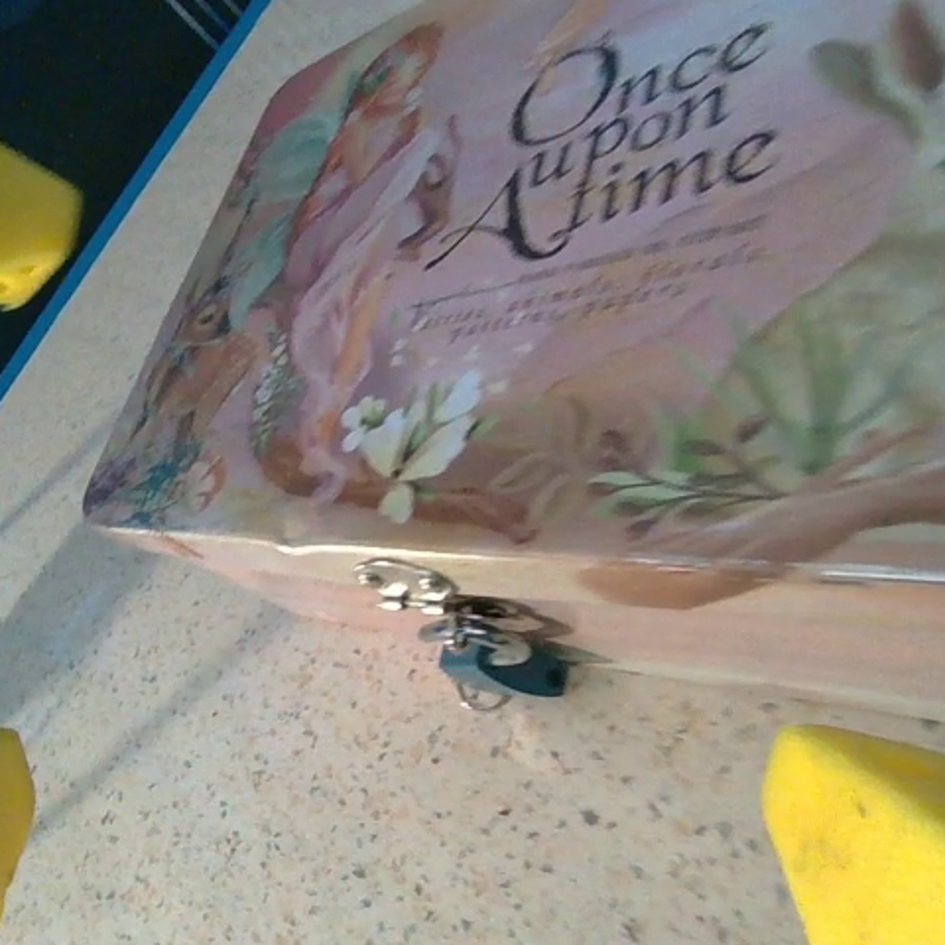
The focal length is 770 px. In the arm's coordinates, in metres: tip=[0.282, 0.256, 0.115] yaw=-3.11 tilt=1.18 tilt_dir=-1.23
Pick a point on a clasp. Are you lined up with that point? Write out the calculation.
Clasp: at (410, 585)
Spot straight below the gripper: (696, 875)
Gap right in the picture ≈ -0.021 m
Gap up in the picture ≈ 0.045 m
Picture right, in the arm's axes = (cos(yaw), sin(yaw)) = (cos(-3.11), sin(-3.11)) = (-1.000, -0.032)
Picture up, in the arm's axes = (-sin(yaw), cos(yaw)) = (0.032, -1.000)
Move = gap right * picture right + gap up * picture up = -0.021 * (-1.000, -0.032) + 0.045 * (0.032, -1.000) = (0.022, -0.044) m
Goal = tip + move = (0.282, 0.256) + (0.022, -0.044) = (0.304, 0.212) m
Distance to move = sqrt(0.022^2 + (-0.044)^2) = 0.049 m
Lined up (within 0.02 m)? 0.049 >= 0.02, so no
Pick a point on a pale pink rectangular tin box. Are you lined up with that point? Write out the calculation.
Pale pink rectangular tin box: at (538, 296)
Spot straight below the gripper: (696, 875)
Gap right in the picture ≈ 0.021 m (measured parallel to the ground, though from here the point appears left of the landing spot)
Gap up in the picture ≈ 0.086 m
Picture right, in the arm's axes = (cos(yaw), sin(yaw)) = (cos(-3.11), sin(-3.11)) = (-1.000, -0.032)
Picture up, in the arm's axes = (-sin(yaw), cos(yaw)) = (0.032, -1.000)
Move = gap right * picture right + gap up * picture up = 0.021 * (-1.000, -0.032) + 0.086 * (0.032, -1.000) = (-0.018, -0.087) m
Goal = tip + move = (0.282, 0.256) + (-0.018, -0.087) = (0.264, 0.169) m
Distance to move = sqrt((-0.018)^2 + (-0.087)^2) = 0.089 m
Lined up (within 0.02 m)? 0.089 >= 0.02, so no
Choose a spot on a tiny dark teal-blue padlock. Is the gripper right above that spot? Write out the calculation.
Tiny dark teal-blue padlock: at (508, 676)
Spot straight below the gripper: (696, 875)
Gap right in the picture ≈ -0.028 m
Gap up in the picture ≈ 0.043 m
Picture right, in the arm's axes = (cos(yaw), sin(yaw)) = (cos(-3.11), sin(-3.11)) = (-1.000, -0.032)
Picture up, in the arm's axes = (-sin(yaw), cos(yaw)) = (0.032, -1.000)
Move = gap right * picture right + gap up * picture up = -0.028 * (-1.000, -0.032) + 0.043 * (0.032, -1.000) = (0.029, -0.042) m
Goal = tip + move = (0.282, 0.256) + (0.029, -0.042) = (0.311, 0.214) m
Distance to move = sqrt(0.029^2 + (-0.042)^2) = 0.051 m
Lined up (within 0.02 m)? 0.051 >= 0.02, so no
